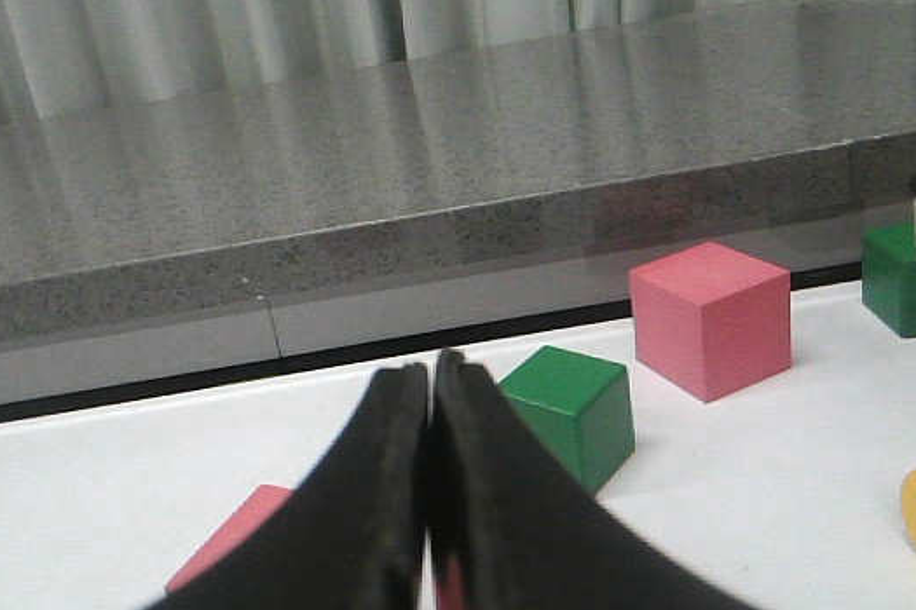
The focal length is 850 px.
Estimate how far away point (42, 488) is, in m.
0.491
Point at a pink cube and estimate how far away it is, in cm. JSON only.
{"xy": [712, 305], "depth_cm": 44.5}
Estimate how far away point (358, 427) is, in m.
0.100
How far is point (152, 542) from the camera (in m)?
0.431
